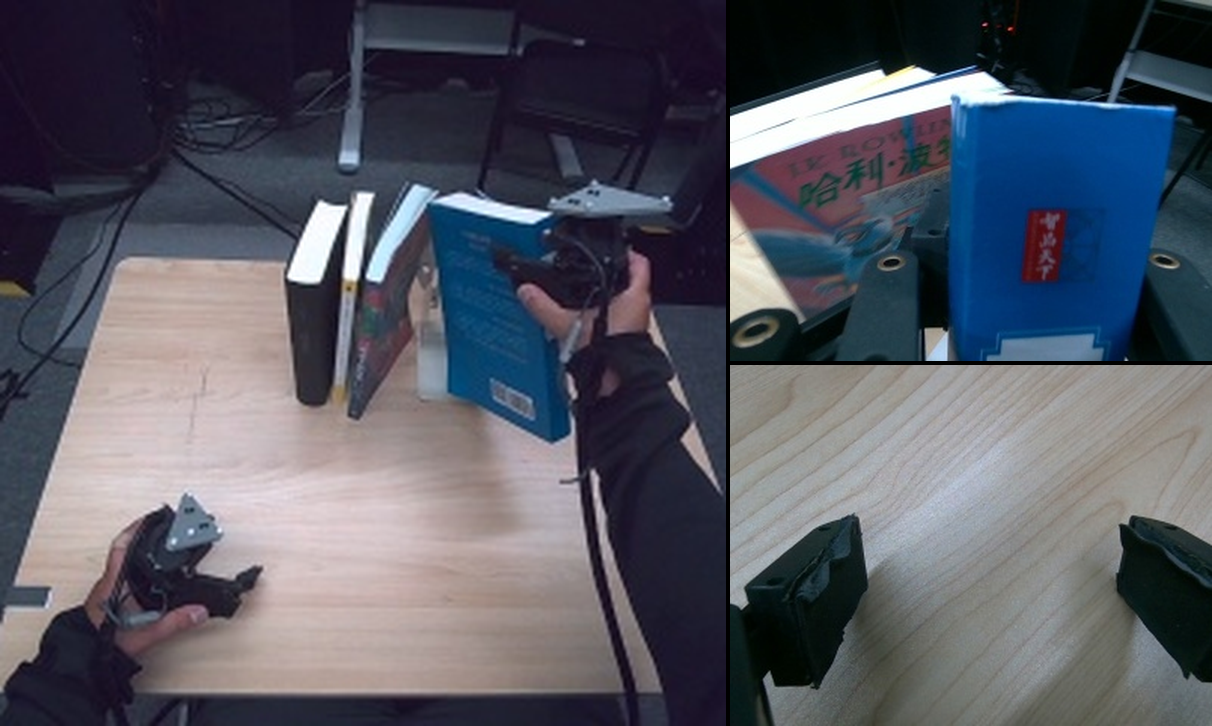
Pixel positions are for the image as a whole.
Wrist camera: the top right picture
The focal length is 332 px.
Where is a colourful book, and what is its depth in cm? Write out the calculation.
Position in the image: (832, 206)
Edges: (754, 239), (989, 75)
Size in the image = sqrt((989 - 754)^2 + (239 - 75)^2) = 287 px
True size: about 17.2 cm
Depth = focal length * true size / size in the image = 332 * 17.2 / 287 = 19.9 cm
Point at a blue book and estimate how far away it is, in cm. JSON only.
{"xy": [1061, 229], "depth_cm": 5.7}
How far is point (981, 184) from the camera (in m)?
0.053
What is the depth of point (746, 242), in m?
0.387
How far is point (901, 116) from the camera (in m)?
0.184
